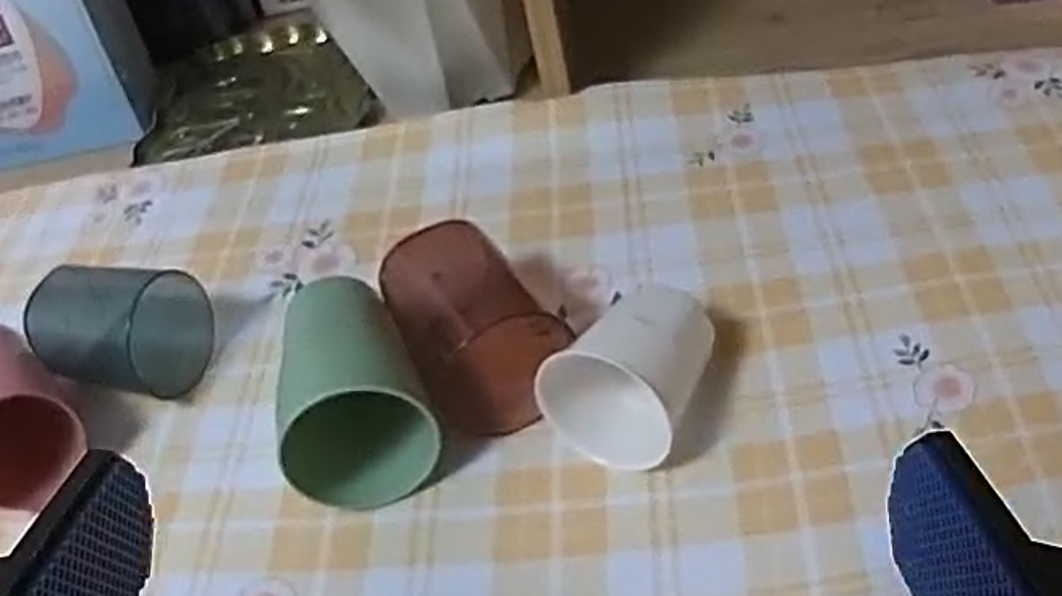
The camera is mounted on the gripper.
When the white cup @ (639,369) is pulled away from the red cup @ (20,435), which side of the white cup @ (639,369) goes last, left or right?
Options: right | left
left

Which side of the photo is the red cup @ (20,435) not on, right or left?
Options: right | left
right

